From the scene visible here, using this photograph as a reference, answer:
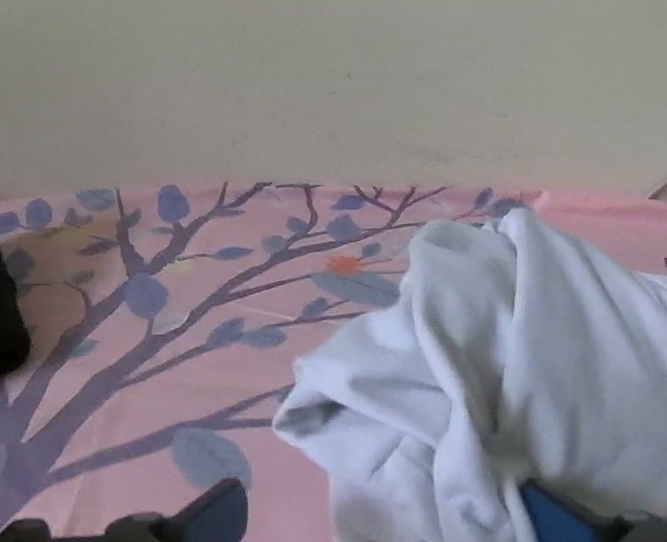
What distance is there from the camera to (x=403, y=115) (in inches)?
17.60

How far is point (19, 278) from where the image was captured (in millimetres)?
365

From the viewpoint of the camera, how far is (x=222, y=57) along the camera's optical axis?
418mm

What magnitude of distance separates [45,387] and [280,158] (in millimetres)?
280

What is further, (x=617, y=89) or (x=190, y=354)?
(x=617, y=89)

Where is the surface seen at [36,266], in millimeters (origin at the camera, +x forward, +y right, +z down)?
(381, -231, -13)

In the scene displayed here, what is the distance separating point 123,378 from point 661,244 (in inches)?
17.75

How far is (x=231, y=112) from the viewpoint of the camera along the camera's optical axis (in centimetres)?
44.4

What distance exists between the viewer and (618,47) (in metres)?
0.40

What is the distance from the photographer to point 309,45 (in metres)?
0.42

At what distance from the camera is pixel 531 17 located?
0.40 meters

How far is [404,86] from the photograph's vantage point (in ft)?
1.42

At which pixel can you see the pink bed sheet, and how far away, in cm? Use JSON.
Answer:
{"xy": [102, 444], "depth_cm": 23.1}

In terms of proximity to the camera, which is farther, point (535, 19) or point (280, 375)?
point (535, 19)

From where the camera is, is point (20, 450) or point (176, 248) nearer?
point (20, 450)

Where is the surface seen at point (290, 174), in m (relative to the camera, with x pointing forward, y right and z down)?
(0.475, -0.038, -0.086)

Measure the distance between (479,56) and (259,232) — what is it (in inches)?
8.98

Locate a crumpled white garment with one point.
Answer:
[549, 386]

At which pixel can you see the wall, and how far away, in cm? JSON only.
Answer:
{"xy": [376, 47], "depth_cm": 41.6}

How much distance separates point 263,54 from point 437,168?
0.587 feet
